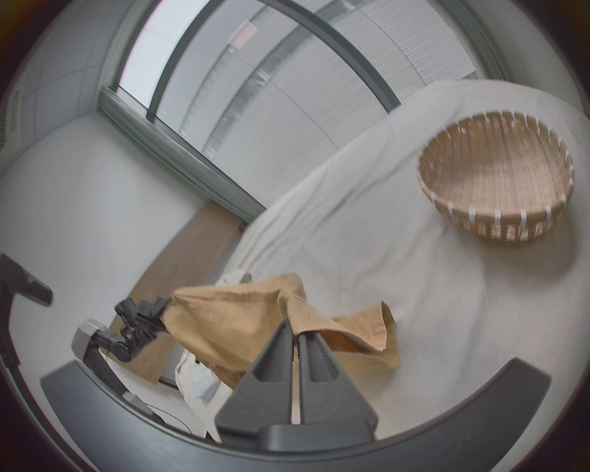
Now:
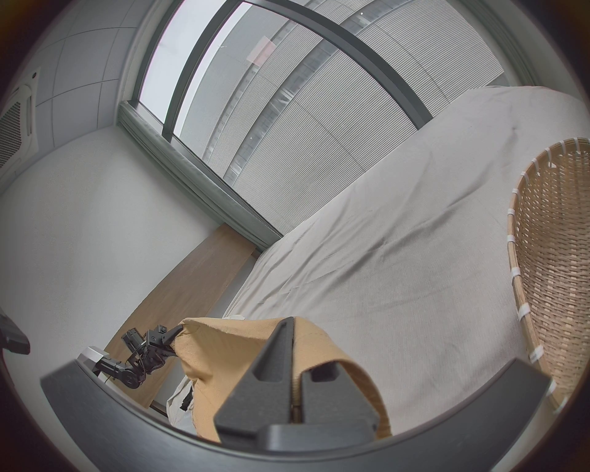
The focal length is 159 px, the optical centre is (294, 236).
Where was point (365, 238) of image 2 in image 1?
[339, 192]
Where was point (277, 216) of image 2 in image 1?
[260, 190]
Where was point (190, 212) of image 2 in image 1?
[176, 192]
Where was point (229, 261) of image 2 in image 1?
[218, 234]
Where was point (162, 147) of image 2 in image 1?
[148, 130]
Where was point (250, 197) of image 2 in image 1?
[235, 174]
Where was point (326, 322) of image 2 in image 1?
[317, 245]
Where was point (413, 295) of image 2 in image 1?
[371, 213]
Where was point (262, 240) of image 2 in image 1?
[248, 213]
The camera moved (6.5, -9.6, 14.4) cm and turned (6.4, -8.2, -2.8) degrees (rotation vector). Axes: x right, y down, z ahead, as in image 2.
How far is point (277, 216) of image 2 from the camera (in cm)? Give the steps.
Match in image 1: (260, 190)
Lens distortion: small
Without the rotation = (260, 190) rotated by (-6.4, 8.2, 2.8) degrees = (286, 208)
Parallax in x = 286 - 277 = 9 px, too small to triangulate
Depth by eye: about 138.1 cm
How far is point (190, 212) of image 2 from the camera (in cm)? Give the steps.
Match in image 1: (176, 192)
Lens distortion: too large to triangulate
Depth by eye: about 130.2 cm
